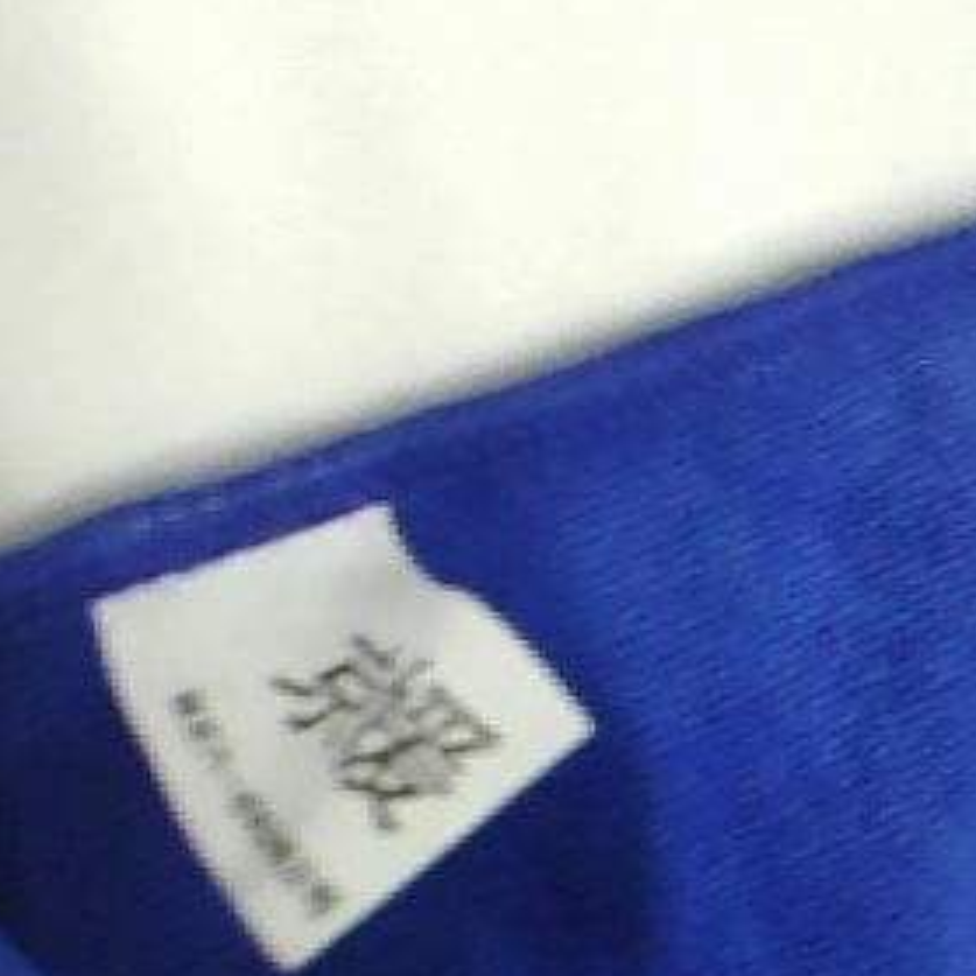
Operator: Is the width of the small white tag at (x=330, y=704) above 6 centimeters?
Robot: nope
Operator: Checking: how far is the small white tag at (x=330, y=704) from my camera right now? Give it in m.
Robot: 0.119
